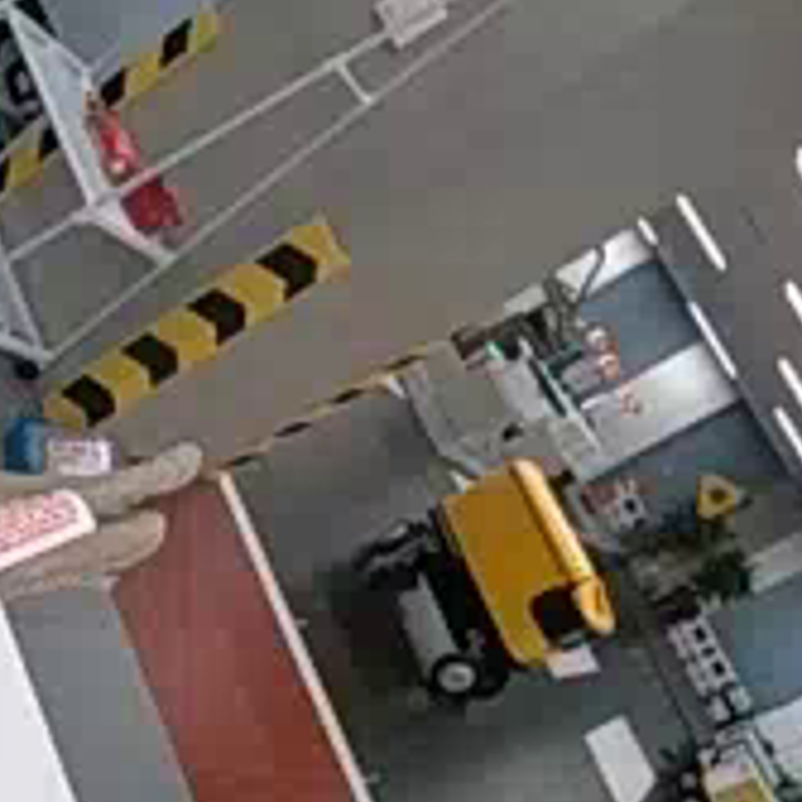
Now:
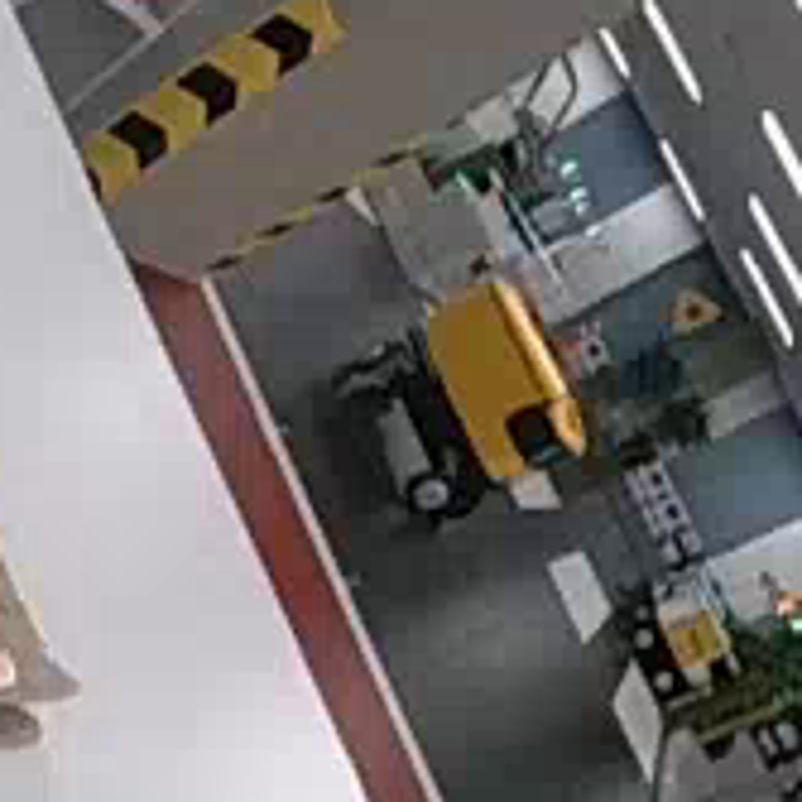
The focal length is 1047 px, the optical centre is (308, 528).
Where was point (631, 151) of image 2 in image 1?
[661, 313]
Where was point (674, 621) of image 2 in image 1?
[722, 791]
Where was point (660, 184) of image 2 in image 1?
[691, 343]
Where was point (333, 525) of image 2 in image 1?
[351, 718]
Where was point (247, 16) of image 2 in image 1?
[257, 245]
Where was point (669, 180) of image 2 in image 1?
[700, 338]
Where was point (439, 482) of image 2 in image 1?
[463, 665]
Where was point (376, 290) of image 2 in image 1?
[404, 463]
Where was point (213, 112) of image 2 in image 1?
[223, 334]
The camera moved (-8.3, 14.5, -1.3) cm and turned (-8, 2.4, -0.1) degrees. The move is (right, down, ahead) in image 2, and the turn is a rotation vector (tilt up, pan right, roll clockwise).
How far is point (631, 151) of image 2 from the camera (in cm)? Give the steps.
Same point in image 1: (661, 313)
Lens distortion: small
With the camera's turn undone = (661, 313) rotated by (8, -2.4, 0.1) degrees = (626, 160)
Disparity in y = 160 - 151 = 9 px, too small to triangulate
Estimated depth ~ 1267.0 cm
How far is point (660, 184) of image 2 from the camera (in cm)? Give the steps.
Same point in image 1: (691, 343)
Lens distortion: small
With the camera's turn undone = (691, 343) rotated by (8, -2.4, 0.1) degrees = (655, 192)
Disparity in y = 192 - 184 = 8 px, too small to triangulate
Estimated depth ~ 1271.8 cm
